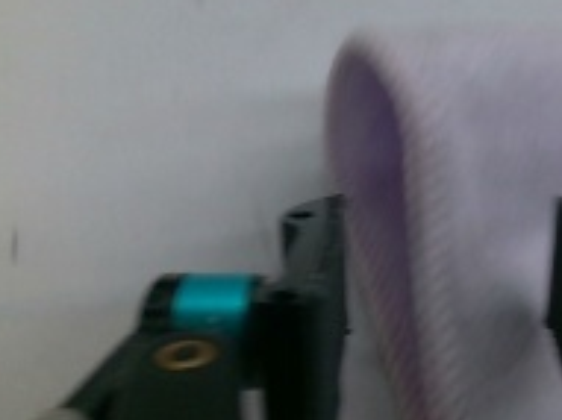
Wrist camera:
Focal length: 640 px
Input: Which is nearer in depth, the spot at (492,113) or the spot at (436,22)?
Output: spot at (492,113)
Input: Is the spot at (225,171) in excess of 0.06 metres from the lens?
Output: yep
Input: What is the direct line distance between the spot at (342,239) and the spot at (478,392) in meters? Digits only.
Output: 0.031
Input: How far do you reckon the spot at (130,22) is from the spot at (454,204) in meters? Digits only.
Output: 0.091
